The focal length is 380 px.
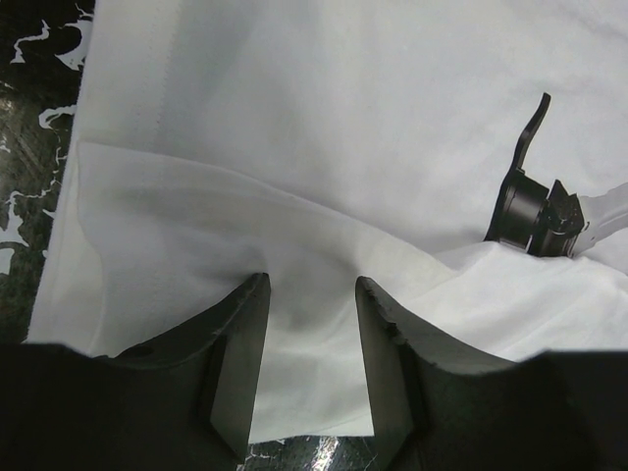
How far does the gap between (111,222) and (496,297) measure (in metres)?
0.20

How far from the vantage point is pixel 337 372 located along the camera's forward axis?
0.17 m

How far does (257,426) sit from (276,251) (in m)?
0.08

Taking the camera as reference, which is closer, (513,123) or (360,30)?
(360,30)

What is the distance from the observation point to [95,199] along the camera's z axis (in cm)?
11.2

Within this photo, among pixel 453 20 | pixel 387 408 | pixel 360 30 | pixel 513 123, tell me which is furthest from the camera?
pixel 513 123

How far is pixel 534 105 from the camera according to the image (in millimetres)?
200

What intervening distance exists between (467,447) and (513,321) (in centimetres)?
20.3

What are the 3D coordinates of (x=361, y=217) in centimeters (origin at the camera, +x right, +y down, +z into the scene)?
(2.0, -0.9, 16.2)

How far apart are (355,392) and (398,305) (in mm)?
87

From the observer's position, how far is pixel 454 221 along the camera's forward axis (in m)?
0.19

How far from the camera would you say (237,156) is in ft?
0.43

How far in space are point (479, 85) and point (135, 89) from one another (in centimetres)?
14.8

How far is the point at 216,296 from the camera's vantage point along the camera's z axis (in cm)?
13.9

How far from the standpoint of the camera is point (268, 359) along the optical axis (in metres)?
0.16

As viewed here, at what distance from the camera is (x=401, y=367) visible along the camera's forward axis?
0.08 meters

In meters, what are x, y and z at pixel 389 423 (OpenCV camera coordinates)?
(0.018, 0.045, 0.094)

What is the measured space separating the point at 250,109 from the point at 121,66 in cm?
4.0

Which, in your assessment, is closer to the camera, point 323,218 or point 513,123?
point 323,218

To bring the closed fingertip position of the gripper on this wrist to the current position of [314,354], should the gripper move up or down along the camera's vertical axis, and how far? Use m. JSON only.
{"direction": "down", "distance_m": 0.032}

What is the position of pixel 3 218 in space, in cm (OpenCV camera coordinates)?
(-8.9, -0.6, 10.8)

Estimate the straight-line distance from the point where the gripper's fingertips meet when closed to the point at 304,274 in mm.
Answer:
6

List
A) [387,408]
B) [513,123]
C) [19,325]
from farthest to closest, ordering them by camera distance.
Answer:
[513,123] → [19,325] → [387,408]

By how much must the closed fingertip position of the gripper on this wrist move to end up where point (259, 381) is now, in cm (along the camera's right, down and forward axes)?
(-2.2, 4.1, 1.2)

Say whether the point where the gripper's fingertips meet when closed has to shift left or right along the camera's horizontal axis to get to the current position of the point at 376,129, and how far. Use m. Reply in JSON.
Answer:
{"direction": "right", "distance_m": 0.027}

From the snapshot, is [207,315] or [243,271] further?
[243,271]

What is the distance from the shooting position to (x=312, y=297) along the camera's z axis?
15.4cm
